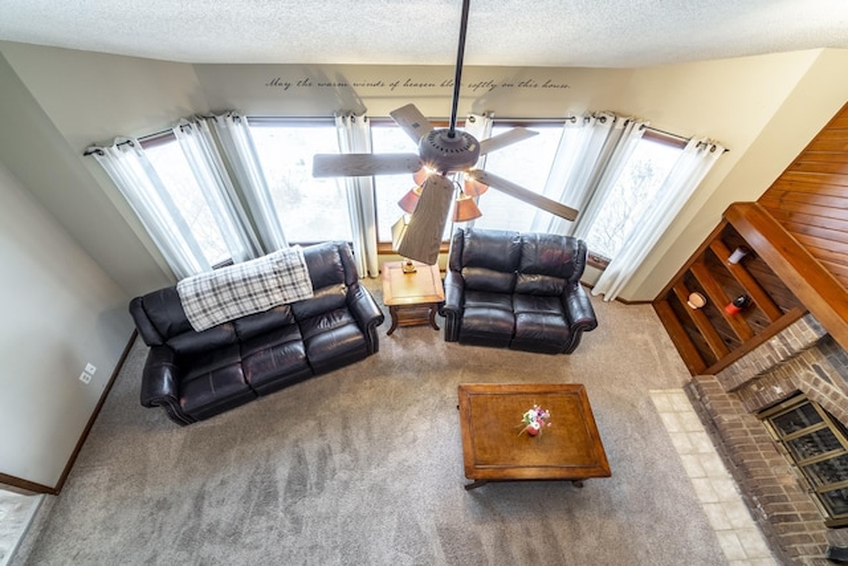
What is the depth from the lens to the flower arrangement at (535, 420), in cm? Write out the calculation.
Edge pixels: (535, 404), (535, 436)
Physical size parallel to the image plane ≈ 24.9 cm
Apparent size = 436 - 404 = 32 px
Focal length ≈ 340 px
Distance = focal length × physical size / apparent size = 340 × 24.9 / 32 = 264.6 cm
